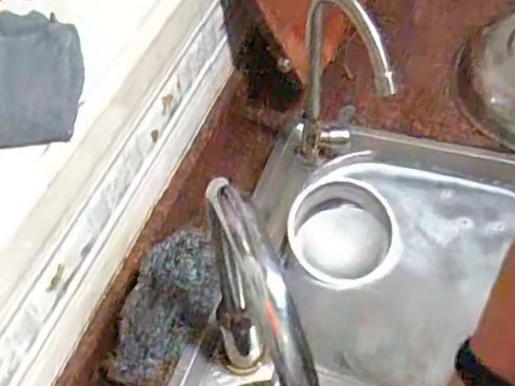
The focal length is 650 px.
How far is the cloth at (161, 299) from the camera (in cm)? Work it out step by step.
Opposite edges: (204, 229), (131, 385)
Physical size ≈ 16.8 cm
Size in pixels = √((204 - 131)² + (385 - 229)²) = 172 px
Depth = focal length · physical size / size in pixels = 650 · 16.8 / 172 = 63.5 cm
